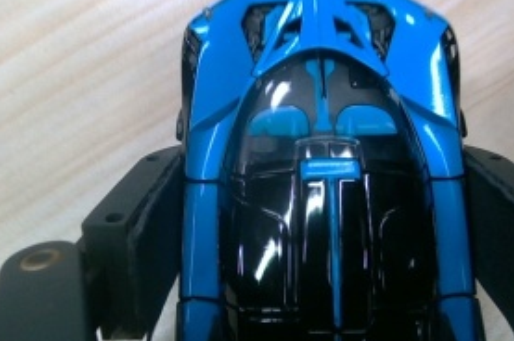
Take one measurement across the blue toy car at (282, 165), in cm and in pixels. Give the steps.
Physical size ≈ 5.8 cm
Opposite edges: (184, 165), (462, 165)
Size in pixels = 462 − 184 = 278 px
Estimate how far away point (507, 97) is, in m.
0.132
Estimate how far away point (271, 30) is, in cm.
9.3
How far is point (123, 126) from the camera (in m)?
0.126
